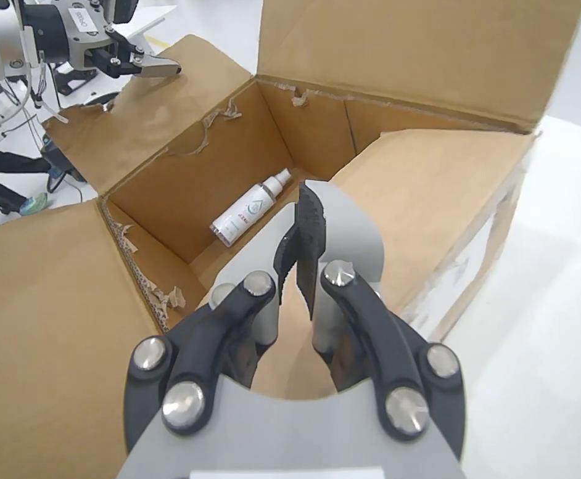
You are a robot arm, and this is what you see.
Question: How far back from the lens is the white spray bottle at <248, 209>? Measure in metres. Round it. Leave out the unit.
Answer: 0.41

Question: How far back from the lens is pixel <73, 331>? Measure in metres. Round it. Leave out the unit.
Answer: 0.19

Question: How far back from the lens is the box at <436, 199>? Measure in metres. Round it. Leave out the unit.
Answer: 0.17

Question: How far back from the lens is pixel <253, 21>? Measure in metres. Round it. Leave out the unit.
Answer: 2.94

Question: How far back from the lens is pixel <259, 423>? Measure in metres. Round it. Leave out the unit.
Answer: 0.06

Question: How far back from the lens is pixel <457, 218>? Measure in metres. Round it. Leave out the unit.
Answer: 0.16

